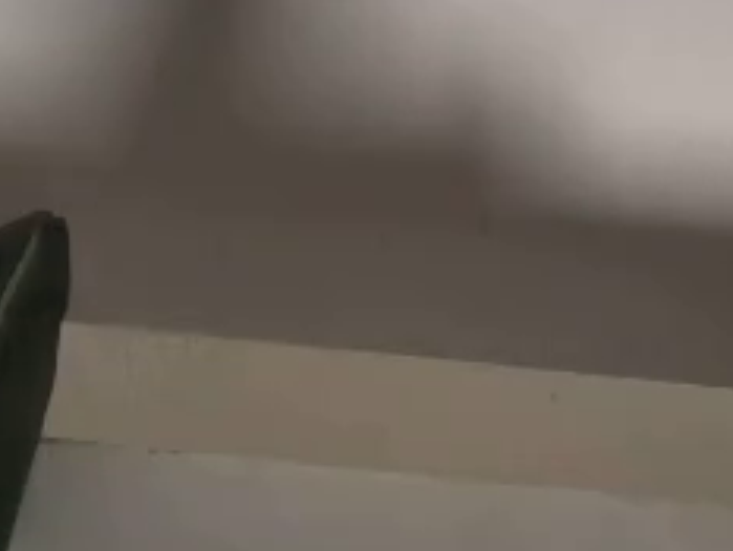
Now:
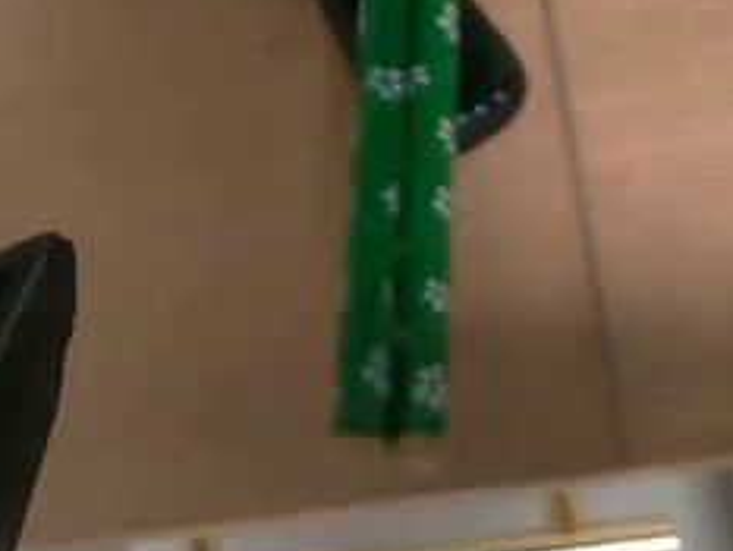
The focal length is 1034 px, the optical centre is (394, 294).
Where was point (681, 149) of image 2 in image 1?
out of view
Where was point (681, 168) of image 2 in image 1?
out of view
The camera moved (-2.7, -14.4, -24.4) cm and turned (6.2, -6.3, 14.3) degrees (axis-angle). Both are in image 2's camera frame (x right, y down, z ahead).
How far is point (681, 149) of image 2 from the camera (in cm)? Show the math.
In image 1: out of view, so can't triangulate
Estimated depth ≈ 15.4 cm
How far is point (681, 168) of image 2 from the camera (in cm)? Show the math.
In image 1: out of view, so can't triangulate
Estimated depth ≈ 15.3 cm
